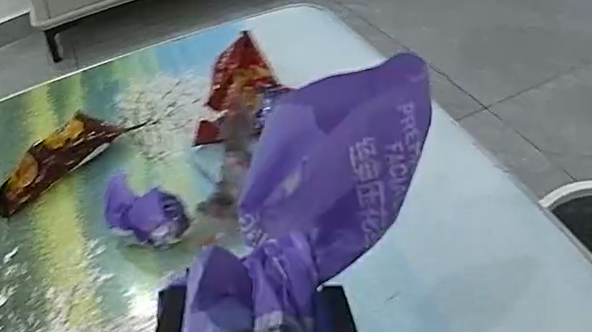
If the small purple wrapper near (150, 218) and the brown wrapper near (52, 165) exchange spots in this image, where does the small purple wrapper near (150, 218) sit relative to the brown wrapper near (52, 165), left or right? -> Left.
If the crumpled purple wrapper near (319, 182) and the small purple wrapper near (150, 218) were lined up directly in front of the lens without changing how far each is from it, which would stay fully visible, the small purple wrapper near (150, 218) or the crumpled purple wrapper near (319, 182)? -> The crumpled purple wrapper.
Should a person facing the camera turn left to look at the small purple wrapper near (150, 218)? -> No.
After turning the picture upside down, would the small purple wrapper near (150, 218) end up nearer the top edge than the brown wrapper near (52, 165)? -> Yes.
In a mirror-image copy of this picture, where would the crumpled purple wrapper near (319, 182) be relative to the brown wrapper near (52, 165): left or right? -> Left.
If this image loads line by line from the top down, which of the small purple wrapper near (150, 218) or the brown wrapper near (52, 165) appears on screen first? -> The brown wrapper.
